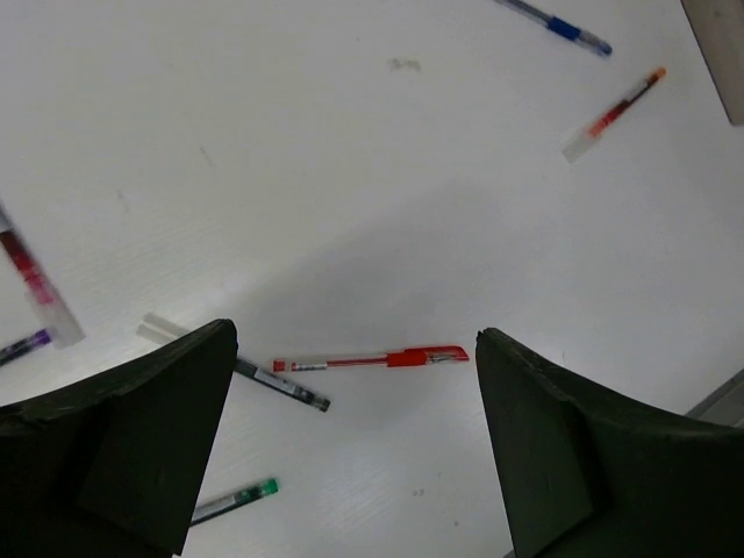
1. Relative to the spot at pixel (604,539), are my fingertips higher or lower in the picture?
higher
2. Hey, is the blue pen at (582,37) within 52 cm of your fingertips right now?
yes
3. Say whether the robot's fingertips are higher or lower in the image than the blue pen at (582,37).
lower
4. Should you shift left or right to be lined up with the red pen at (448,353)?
right
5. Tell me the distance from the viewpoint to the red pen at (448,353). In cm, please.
36
